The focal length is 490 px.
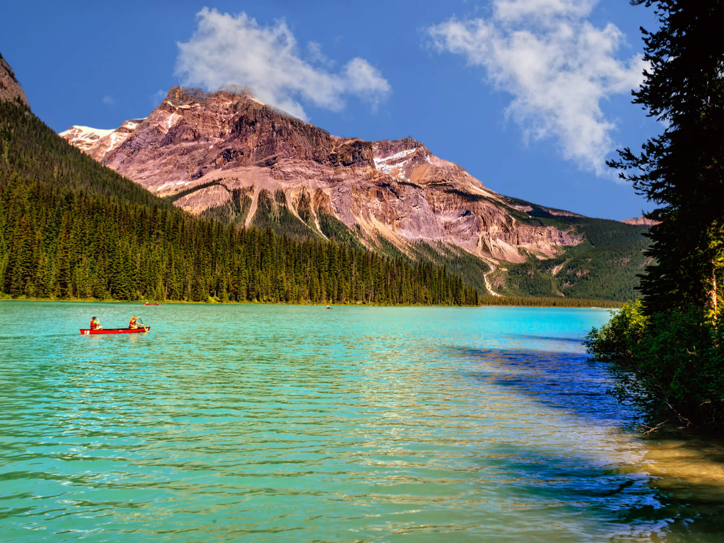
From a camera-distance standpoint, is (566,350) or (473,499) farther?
(566,350)

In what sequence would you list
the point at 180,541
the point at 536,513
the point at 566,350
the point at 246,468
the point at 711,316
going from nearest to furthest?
the point at 180,541 → the point at 536,513 → the point at 246,468 → the point at 711,316 → the point at 566,350

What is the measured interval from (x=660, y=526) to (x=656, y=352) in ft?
39.1

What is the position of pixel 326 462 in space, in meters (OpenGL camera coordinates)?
(-1.10, -5.96, -15.31)

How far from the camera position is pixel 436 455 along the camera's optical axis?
16.4 metres

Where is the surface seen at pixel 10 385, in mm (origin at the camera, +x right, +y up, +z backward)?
(-18822, -6098, -26015)

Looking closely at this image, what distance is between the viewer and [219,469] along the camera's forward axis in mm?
14313

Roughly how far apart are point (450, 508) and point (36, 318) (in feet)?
266

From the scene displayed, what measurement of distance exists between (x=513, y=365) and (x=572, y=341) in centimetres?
3418

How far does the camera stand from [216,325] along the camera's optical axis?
7505 centimetres

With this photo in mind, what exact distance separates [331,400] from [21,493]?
14.4m

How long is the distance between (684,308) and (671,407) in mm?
15512

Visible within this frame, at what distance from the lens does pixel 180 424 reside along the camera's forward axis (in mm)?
19455

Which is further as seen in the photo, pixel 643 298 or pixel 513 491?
pixel 643 298

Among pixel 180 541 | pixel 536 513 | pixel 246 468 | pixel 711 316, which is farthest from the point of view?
pixel 711 316

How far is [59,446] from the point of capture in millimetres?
16255

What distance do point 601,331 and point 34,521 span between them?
54.4 metres

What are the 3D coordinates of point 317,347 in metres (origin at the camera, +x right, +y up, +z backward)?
(-4.51, -7.68, -49.40)

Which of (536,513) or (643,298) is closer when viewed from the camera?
(536,513)

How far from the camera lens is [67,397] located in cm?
2383

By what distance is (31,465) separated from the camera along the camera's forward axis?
46.9 feet

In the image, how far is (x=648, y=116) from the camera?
2488cm

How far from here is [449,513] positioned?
11.8 metres
